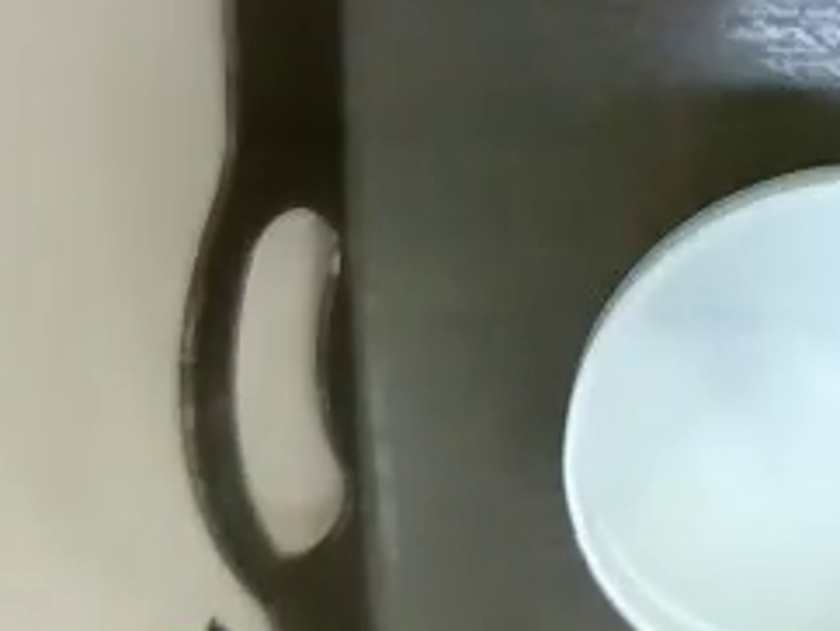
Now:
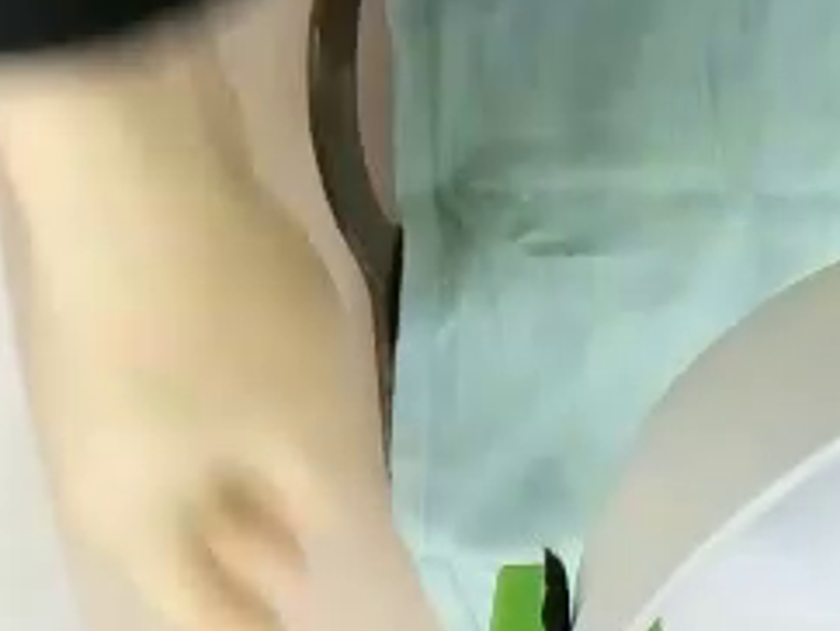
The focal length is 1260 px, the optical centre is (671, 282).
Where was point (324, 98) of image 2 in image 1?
[200, 434]
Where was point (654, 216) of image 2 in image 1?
hidden
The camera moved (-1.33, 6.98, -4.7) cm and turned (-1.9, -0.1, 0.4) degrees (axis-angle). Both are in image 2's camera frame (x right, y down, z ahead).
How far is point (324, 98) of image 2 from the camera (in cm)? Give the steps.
In image 1: (200, 434)
Lens distortion: too large to triangulate
Depth ≈ 30.1 cm
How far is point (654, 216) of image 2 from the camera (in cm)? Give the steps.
In image 1: hidden, so can't triangulate
Depth ≈ 35.2 cm
